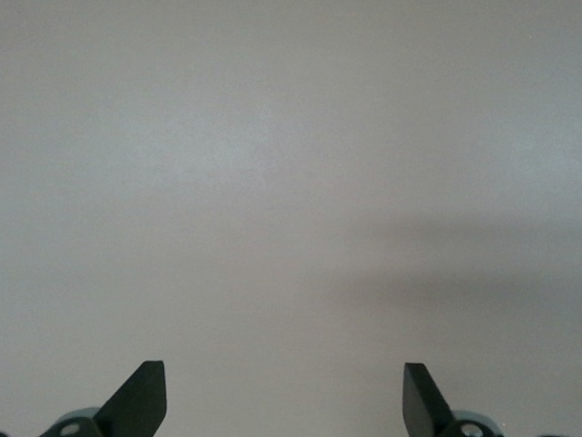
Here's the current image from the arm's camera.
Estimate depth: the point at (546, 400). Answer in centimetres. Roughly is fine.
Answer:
about 59 cm
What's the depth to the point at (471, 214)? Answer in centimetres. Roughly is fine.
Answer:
about 58 cm
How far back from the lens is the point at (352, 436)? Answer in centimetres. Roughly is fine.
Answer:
about 63 cm
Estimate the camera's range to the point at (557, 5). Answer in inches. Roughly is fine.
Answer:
about 22 in
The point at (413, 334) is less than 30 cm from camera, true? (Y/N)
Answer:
N
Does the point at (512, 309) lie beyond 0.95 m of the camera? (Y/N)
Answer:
N
